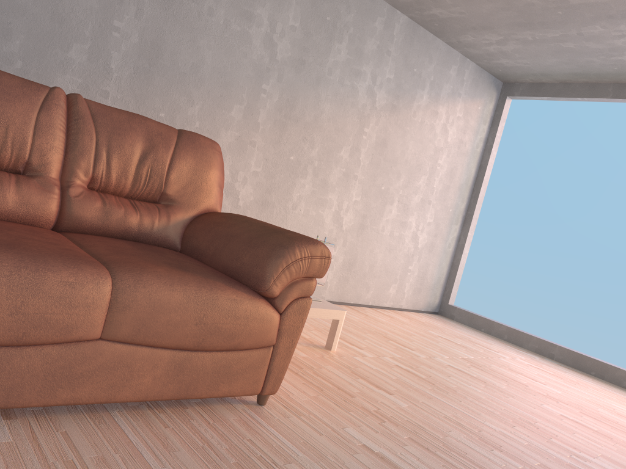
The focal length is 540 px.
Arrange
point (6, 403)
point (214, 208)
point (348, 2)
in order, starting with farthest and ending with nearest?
point (348, 2), point (214, 208), point (6, 403)

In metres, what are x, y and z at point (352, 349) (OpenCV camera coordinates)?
(0.24, 0.69, 3.25)

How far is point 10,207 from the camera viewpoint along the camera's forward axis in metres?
1.85

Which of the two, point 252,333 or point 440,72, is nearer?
point 252,333

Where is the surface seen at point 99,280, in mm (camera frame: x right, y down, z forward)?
(-599, 130, 1523)

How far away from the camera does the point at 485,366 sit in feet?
12.3

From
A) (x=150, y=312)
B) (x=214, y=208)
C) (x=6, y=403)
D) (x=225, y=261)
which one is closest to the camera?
(x=6, y=403)

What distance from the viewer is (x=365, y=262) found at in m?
4.79

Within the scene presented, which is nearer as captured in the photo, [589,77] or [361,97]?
[361,97]

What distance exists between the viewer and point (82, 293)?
1475 mm

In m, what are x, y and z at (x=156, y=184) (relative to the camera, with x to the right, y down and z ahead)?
(-0.66, -0.21, 2.29)

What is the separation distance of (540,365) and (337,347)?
205cm

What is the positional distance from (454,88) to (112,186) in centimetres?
375

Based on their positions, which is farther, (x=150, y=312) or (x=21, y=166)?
(x=21, y=166)

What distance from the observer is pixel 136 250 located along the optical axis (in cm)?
194

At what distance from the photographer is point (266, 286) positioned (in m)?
1.89

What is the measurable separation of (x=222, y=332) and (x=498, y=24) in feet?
11.5

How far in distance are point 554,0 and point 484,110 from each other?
1.92 m

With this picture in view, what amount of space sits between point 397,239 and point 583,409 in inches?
85.4

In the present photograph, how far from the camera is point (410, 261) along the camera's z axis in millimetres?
5184

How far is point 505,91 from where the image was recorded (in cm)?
549

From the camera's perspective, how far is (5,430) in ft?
4.66

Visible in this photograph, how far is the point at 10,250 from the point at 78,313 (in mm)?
241
